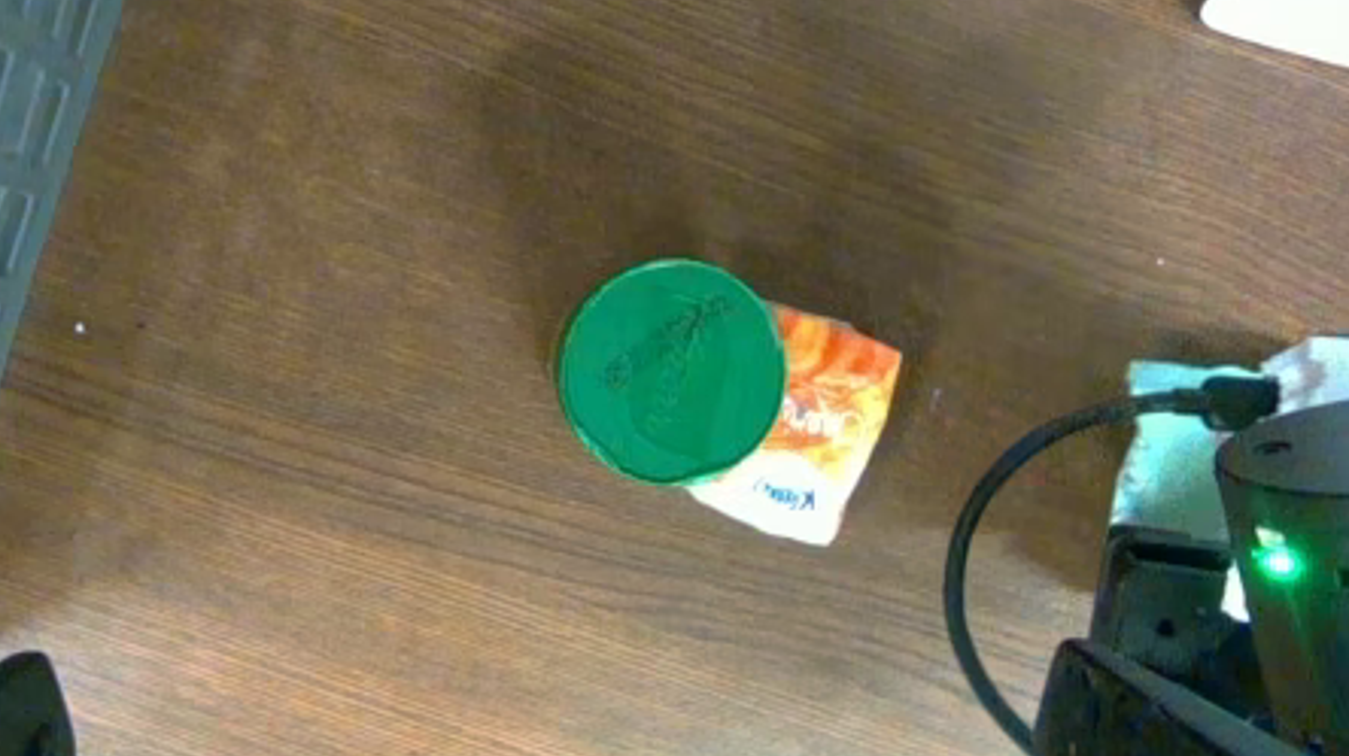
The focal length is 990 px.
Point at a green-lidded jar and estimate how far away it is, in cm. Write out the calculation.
Pixel: (669, 368)
Edge pixels: (557, 373), (785, 373)
Size in pixels = 785 − 557 = 228 px
True size ≈ 6.6 cm
Depth = focal length × true size ÷ size in pixels = 990 × 6.6 ÷ 228 = 28.7 cm
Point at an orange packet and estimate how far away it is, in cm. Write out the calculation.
Pixel: (785, 490)
Edge pixels: (757, 525), (850, 327)
Size in pixels = √((850 − 757)² + (525 − 327)²) = 219 px
True size ≈ 7.6 cm
Depth = focal length × true size ÷ size in pixels = 990 × 7.6 ÷ 219 = 34.4 cm
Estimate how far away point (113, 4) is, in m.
0.35
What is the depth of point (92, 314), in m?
0.36
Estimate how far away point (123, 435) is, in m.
0.36
